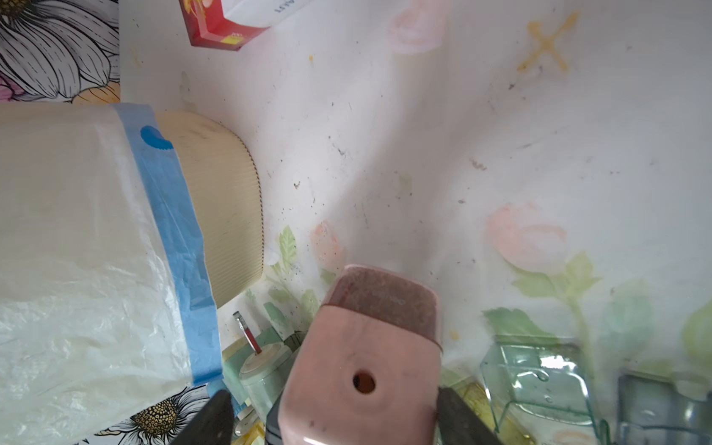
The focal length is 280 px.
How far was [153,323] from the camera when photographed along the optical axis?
188mm

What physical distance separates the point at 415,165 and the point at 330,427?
15.6 cm

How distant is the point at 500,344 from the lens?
20.2 centimetres

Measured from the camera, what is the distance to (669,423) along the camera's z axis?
15.9 centimetres

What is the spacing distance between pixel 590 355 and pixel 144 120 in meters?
0.327

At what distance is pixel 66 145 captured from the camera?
166 mm

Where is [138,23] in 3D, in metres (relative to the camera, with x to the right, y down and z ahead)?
(-0.280, -0.237, 0.354)

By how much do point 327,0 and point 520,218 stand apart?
0.181 meters

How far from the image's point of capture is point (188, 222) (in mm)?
188

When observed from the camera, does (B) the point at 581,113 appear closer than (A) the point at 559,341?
Yes

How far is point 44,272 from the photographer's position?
0.462ft

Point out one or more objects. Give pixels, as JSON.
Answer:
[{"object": "dark reddish translucent tray", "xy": [380, 300]}]

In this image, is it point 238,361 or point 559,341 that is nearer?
point 559,341

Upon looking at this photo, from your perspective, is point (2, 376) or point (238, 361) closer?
point (2, 376)

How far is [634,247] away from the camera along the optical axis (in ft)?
0.485

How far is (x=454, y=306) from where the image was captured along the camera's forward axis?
0.214m

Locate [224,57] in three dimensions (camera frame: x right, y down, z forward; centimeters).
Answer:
(-13.0, -15.0, 27.8)

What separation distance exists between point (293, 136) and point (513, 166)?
17.5 cm
